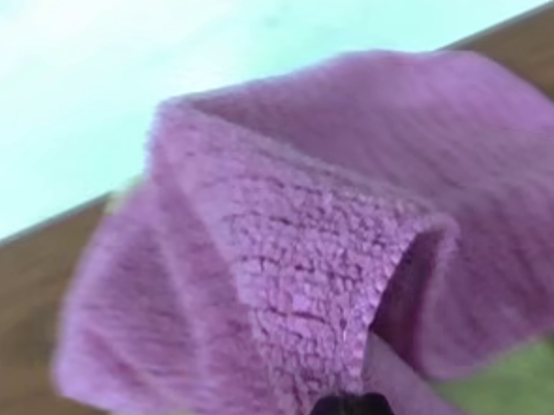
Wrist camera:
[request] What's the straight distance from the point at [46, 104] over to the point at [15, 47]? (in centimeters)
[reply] 3.6
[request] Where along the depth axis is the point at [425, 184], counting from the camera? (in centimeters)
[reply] 19.2
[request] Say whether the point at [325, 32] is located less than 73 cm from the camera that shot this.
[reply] yes
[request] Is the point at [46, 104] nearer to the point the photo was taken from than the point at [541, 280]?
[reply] no
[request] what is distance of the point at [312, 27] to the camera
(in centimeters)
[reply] 35.2
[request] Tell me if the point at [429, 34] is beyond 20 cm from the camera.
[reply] yes
